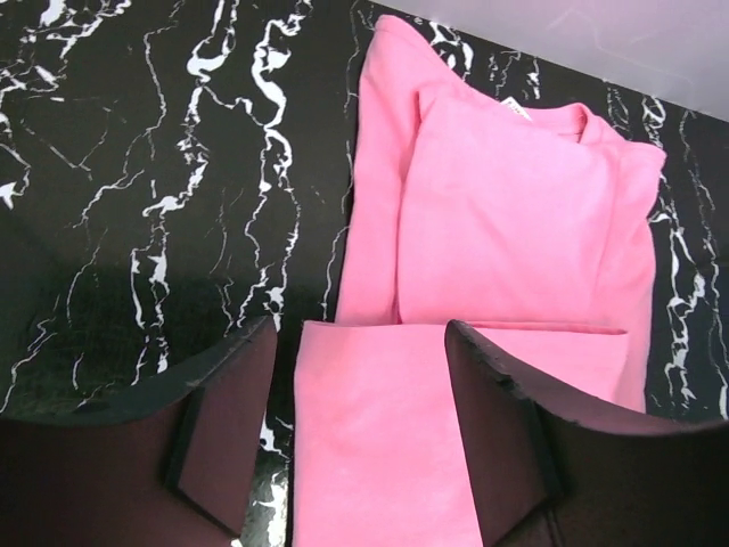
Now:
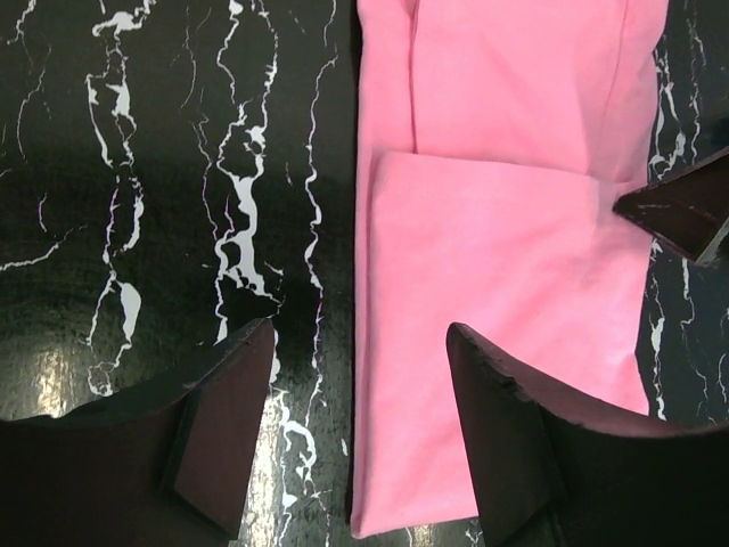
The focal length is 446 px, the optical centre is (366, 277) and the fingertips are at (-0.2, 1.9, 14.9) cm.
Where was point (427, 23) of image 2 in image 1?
[417, 186]
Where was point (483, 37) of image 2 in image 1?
[470, 200]
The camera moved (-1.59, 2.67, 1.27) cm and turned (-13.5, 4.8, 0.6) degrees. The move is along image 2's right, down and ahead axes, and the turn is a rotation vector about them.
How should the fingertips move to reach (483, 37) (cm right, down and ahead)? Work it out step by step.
In image 1: (470, 200)
Lens distortion: small
With the camera's turn undone = (470, 200) rotated by (13.5, -4.8, -0.6) degrees = (436, 86)
Shift in y = 86 - 37 = 49 px
Pixels from centre = 86 - 277 = -191 px
Depth = (focal length * move down - pixels from centre * move ahead) / shift = (446 * 2.67 - (-191) * 1.27) / 49 = (1190.82 - (-242.57)) / 49 = 1433.39 / 49 = 29.3 cm
Right of the camera: about 7.8 cm
Down from the camera: about -16.1 cm
Offset = (right, down, depth) - fingertips = (7.8, -16.1, 29.3) - (-0.2, 1.9, 14.9) = (8.0, -18.0, 14.4) cm
Between the fingers? no
